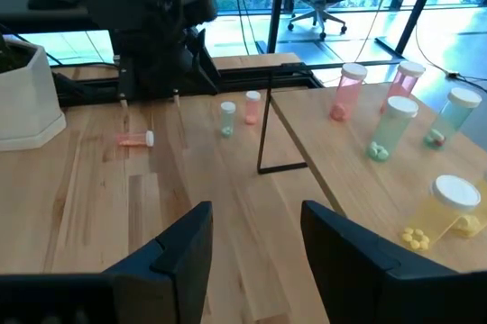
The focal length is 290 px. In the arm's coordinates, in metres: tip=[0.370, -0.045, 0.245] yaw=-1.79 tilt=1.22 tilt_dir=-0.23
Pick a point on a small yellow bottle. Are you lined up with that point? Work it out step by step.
Small yellow bottle: at (454, 199)
Spot straight below the gripper: below the picture
Gap right in the picture ≈ 0.130 m
Gap up in the picture ≈ 0.052 m
Picture right, in the arm's axes = (cos(yaw), sin(yaw)) = (cos(-1.79), sin(-1.79)) = (-0.217, -0.976)
Picture up, in the arm's axes = (-sin(yaw), cos(yaw)) = (0.976, -0.217)
Move = gap right * picture right + gap up * picture up = 0.130 * (-0.217, -0.976) + 0.052 * (0.976, -0.217) = (0.023, -0.138) m
New position = tip + move = (0.370, -0.045) + (0.023, -0.138) = (0.393, -0.183) m
Distance to move = sqrt(0.023^2 + (-0.138)^2) = 0.140 m
Lined up (within 0.02 m)? 0.140 >= 0.02, so no
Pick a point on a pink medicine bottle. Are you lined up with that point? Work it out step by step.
Pink medicine bottle: at (353, 72)
Spot straight below the gripper: below the picture
Gap right in the picture ≈ 0.113 m
Gap up in the picture ≈ 0.222 m
Picture right, in the arm's axes = (cos(yaw), sin(yaw)) = (cos(-1.79), sin(-1.79)) = (-0.217, -0.976)
Picture up, in the arm's axes = (-sin(yaw), cos(yaw)) = (0.976, -0.217)
Move = gap right * picture right + gap up * picture up = 0.113 * (-0.217, -0.976) + 0.222 * (0.976, -0.217) = (0.192, -0.158) m
New position = tip + move = (0.370, -0.045) + (0.192, -0.158) = (0.562, -0.203) m
Distance to move = sqrt(0.192^2 + (-0.158)^2) = 0.249 m
Lined up (within 0.02 m)? 0.249 >= 0.02, so no
